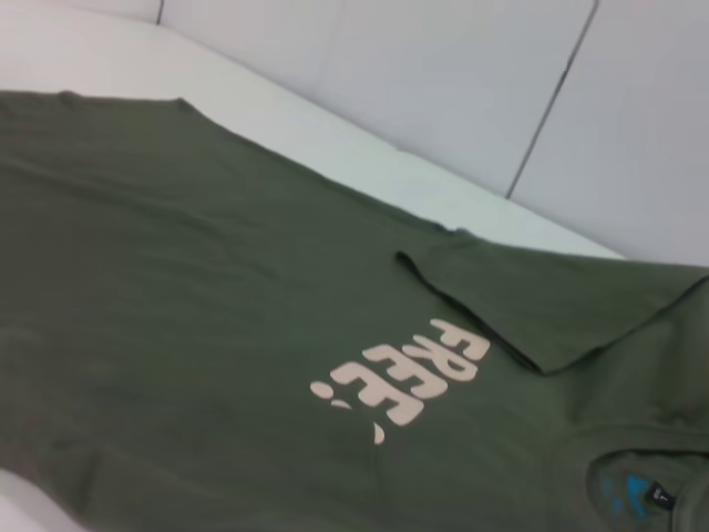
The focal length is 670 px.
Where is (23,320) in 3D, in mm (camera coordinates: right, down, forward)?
(-165, 26, 348)

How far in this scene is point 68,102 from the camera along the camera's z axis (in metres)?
0.699

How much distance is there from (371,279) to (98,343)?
24.2 cm

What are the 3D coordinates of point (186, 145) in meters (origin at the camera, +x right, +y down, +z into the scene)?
(-0.166, -0.130, 0.703)

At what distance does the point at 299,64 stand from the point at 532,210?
0.476 meters

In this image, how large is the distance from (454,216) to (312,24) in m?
0.511

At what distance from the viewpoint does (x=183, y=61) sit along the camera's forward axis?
108.7 centimetres

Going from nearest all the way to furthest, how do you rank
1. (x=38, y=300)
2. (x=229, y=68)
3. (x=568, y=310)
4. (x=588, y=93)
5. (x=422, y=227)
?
(x=38, y=300) → (x=568, y=310) → (x=422, y=227) → (x=588, y=93) → (x=229, y=68)

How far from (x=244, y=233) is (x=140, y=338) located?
192 mm

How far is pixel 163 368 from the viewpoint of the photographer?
13.85 inches

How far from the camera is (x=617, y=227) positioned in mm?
915

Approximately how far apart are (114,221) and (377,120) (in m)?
0.678

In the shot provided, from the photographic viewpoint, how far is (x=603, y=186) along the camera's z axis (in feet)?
3.005

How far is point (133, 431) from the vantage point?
11.94 inches

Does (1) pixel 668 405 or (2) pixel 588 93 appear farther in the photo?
(2) pixel 588 93

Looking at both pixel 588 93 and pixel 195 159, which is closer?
pixel 195 159

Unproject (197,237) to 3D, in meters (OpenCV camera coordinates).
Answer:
(-0.112, -0.025, 0.507)

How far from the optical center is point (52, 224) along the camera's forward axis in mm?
452

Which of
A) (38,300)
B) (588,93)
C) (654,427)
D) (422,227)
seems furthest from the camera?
(588,93)

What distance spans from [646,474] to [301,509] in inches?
9.33

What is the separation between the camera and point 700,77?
831 millimetres

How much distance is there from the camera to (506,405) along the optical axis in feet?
1.431
